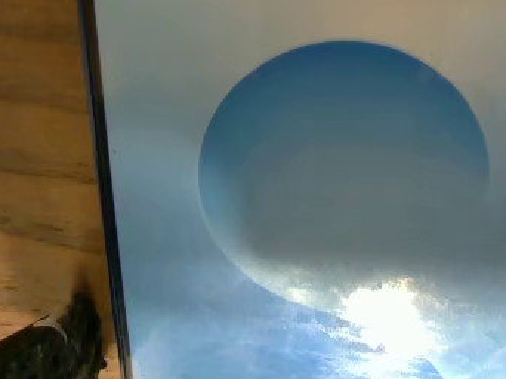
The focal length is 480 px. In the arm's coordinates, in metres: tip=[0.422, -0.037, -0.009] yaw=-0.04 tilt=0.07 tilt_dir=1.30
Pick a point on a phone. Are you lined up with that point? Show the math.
Phone: pixel (361, 56)
Going straight down, the gripper lands at: (312, 339)
Gap right in the image ≈ 0.006 m
Gap up in the image ≈ 0.056 m
Image right, in the arm's axes = (cos(yaw), sin(yaw)) = (cos(-0.04), sin(-0.04)) = (0.999, -0.040)
Image up, in the arm's axes = (-sin(yaw), cos(yaw)) = (0.040, 0.999)
Move = gap right × image right + gap up × image up = 0.006 × (0.999, -0.040) + 0.056 × (0.040, 0.999) = (0.008, 0.056) m
Goal = tip + move = (0.422, -0.037) + (0.008, 0.056) = (0.430, 0.019) m
Length of the move = √(0.008² + 0.056²) = 0.057 m
Lined up (within 0.02 m)? 0.057 ≥ 0.02, so no
